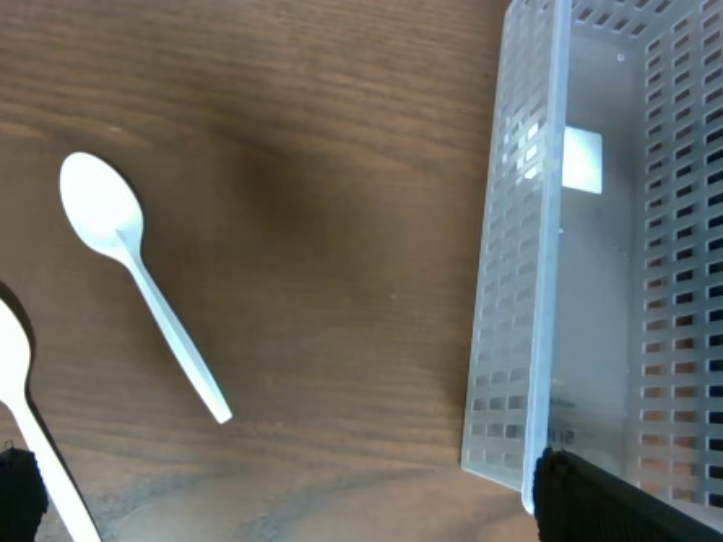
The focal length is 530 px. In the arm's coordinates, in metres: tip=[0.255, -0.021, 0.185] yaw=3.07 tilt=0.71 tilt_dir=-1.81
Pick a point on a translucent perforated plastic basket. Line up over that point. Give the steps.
Translucent perforated plastic basket: at (632, 356)
Going straight down, the gripper lands at: (226, 443)
Offset right in the picture ≈ 0.250 m
Offset up in the picture ≈ 0.054 m
Picture right, in the arm's axes = (cos(yaw), sin(yaw)) = (cos(3.07), sin(3.07)) = (-0.997, 0.072)
Picture up, in the arm's axes = (-sin(yaw), cos(yaw)) = (-0.072, -0.997)
Move = offset right · picture right + offset up · picture up = 0.250 · (-0.997, 0.072) + 0.054 · (-0.072, -0.997) = (-0.253, -0.036) m
Goal = tip + move = (0.255, -0.021) + (-0.253, -0.036) = (0.002, -0.057) m
Length of the move = √((-0.253)² + (-0.036)²) = 0.256 m
Lined up before the move (within 0.02 m)? 0.256 ≥ 0.02, so no
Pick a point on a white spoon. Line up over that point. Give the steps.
White spoon: at (103, 210)
Going straight down, the gripper lands at: (226, 443)
Offset right in the picture ≈ -0.074 m
Offset up in the picture ≈ 0.127 m
Picture right, in the arm's axes = (cos(yaw), sin(yaw)) = (cos(3.07), sin(3.07)) = (-0.997, 0.072)
Picture up, in the arm's axes = (-sin(yaw), cos(yaw)) = (-0.072, -0.997)
Move = offset right · picture right + offset up · picture up = -0.074 · (-0.997, 0.072) + 0.127 · (-0.072, -0.997) = (0.065, -0.132) m
Goal = tip + move = (0.255, -0.021) + (0.065, -0.132) = (0.320, -0.153) m
Length of the move = √(0.065² + (-0.132)²) = 0.147 m
Lined up before the move (within 0.02 m)? 0.147 ≥ 0.02, so no
